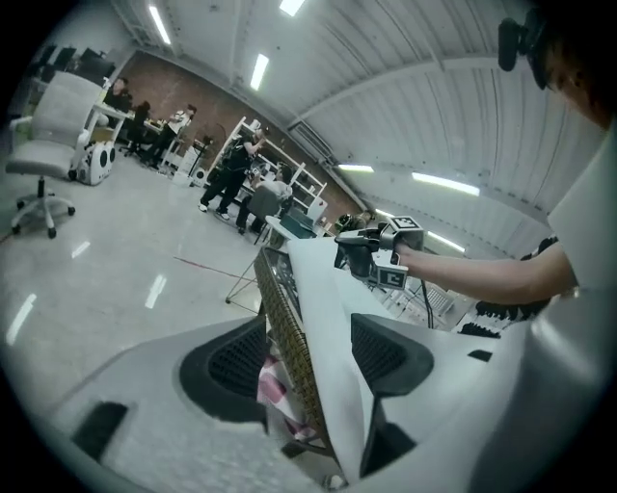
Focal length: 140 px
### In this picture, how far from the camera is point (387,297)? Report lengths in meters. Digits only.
1.68

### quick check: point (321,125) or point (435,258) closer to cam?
point (435,258)

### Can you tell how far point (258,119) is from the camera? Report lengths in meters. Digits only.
3.23

